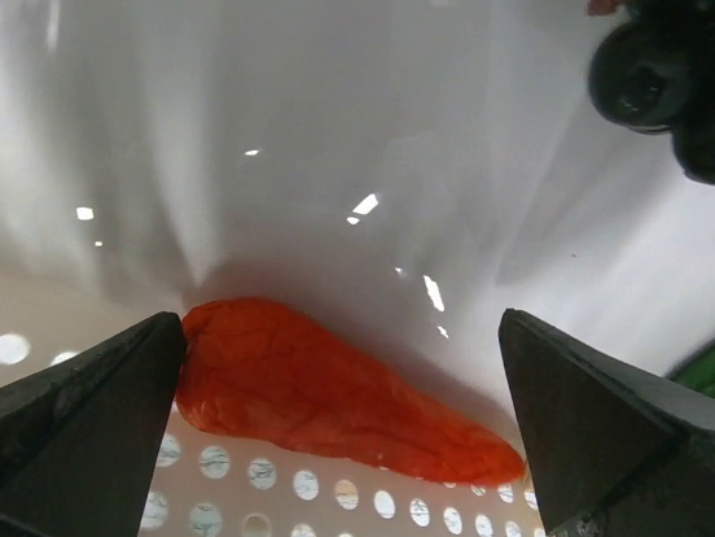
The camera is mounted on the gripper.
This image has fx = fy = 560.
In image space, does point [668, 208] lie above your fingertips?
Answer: Yep
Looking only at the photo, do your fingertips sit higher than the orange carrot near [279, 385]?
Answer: Yep
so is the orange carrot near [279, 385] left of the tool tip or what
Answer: Yep
